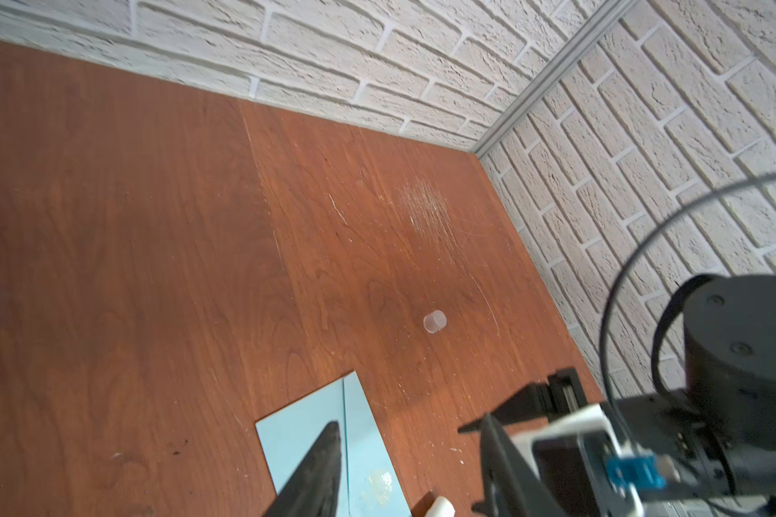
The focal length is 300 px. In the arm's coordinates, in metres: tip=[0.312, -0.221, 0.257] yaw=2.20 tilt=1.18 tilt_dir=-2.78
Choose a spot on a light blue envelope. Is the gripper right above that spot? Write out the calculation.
Light blue envelope: pixel (363, 441)
Going straight down, the gripper lands at: (254, 477)
Offset right in the picture: about 0.100 m
Offset up in the picture: about 0.032 m
Picture right, in the arm's axes = (cos(yaw), sin(yaw)) = (cos(2.20), sin(2.20)) = (-0.589, 0.808)
Picture up, in the arm's axes = (-sin(yaw), cos(yaw)) = (-0.808, -0.589)
Move = offset right * picture right + offset up * picture up = 0.100 * (-0.589, 0.808) + 0.032 * (-0.808, -0.589) = (-0.085, 0.062) m
New position = tip + move = (0.312, -0.221) + (-0.085, 0.062) = (0.227, -0.159) m
Distance to move = sqrt((-0.085)^2 + 0.062^2) = 0.105 m
Lined up (within 0.02 m)? 0.105 >= 0.02, so no
